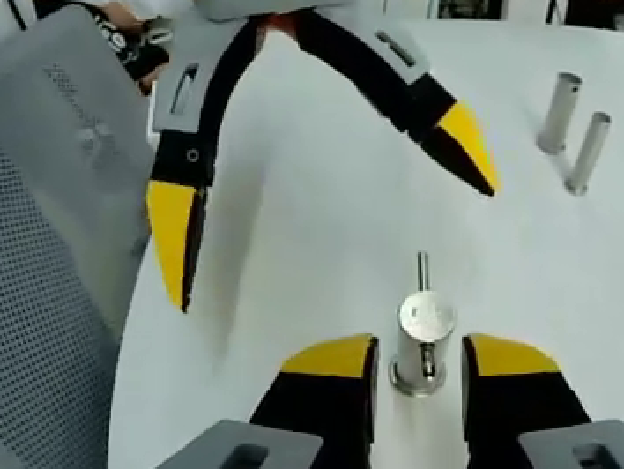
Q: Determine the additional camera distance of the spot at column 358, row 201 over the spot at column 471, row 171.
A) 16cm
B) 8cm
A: B)
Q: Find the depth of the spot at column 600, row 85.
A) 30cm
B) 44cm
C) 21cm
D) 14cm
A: A)
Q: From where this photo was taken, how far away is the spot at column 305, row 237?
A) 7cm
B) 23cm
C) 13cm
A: B)
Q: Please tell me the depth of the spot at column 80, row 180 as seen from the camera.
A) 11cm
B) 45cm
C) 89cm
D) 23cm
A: D)
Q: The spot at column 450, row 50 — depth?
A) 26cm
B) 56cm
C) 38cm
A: C)
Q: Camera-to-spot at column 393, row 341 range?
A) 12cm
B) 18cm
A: B)
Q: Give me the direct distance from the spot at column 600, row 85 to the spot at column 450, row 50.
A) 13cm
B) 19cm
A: B)
